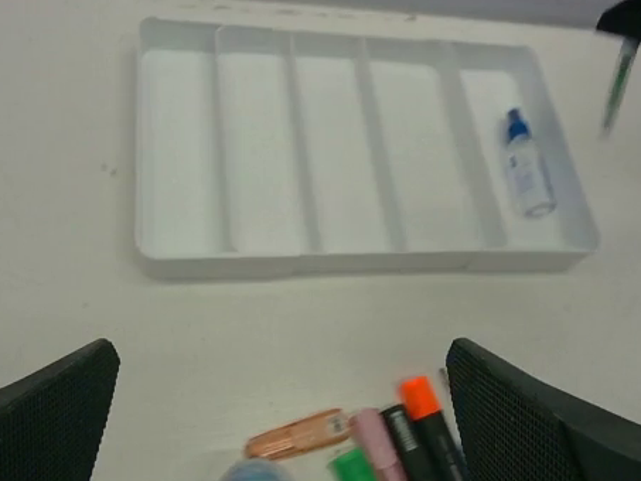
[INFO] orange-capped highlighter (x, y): x=432, y=435
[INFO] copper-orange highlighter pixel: x=297, y=435
